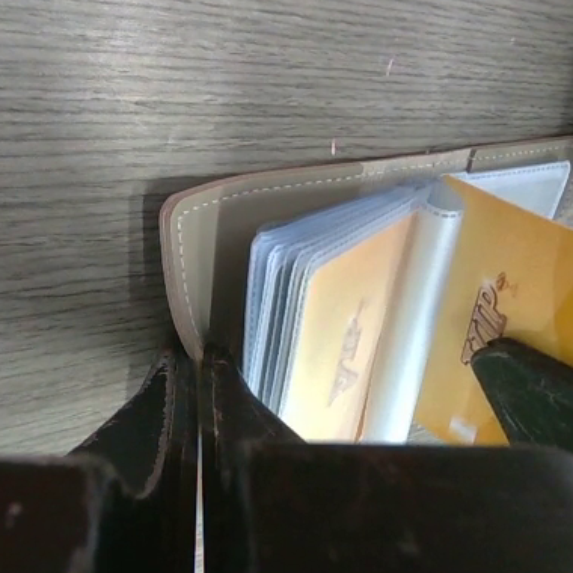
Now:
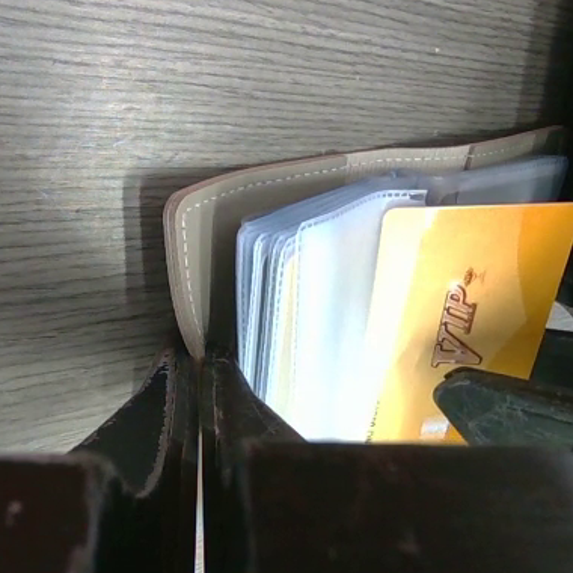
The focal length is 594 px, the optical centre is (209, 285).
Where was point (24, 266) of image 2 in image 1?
[80, 160]
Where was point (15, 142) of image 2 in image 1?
[75, 20]
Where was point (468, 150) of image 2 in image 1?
moved
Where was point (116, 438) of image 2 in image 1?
on the gripper
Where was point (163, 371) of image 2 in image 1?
on the gripper
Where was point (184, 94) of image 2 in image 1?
out of view
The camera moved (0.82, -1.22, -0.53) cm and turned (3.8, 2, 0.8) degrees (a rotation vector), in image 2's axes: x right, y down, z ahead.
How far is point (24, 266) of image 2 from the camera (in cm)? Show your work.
Match in image 1: (80, 160)
Lens distortion: small
Corrected for the turn = (80, 160) rotated by (-3.8, -2, -0.8) degrees = (58, 202)
Disparity in y = 202 - 266 = -64 px
Pixels from centre = 202 - 285 = -83 px
Depth = (focal length · move down - pixels from centre · move ahead) / disparity = (594 · (-1.22) - (-83) · (-0.53)) / (-64) = (-724.68 - 43.99) / (-64) = -768.67 / (-64) = 12.0 cm
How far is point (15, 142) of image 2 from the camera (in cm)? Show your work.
Match in image 1: (75, 20)
Lens distortion: small
Corrected for the turn = (75, 20) rotated by (-3.8, -2, -0.8) degrees = (54, 66)
Disparity in y = 66 - 142 = -76 px
Pixels from centre = 66 - 285 = -219 px
Depth = (focal length · move down - pixels from centre · move ahead) / disparity = (594 · (-1.22) - (-219) · (-0.53)) / (-76) = (-724.68 - 116.07) / (-76) = -840.75 / (-76) = 11.1 cm
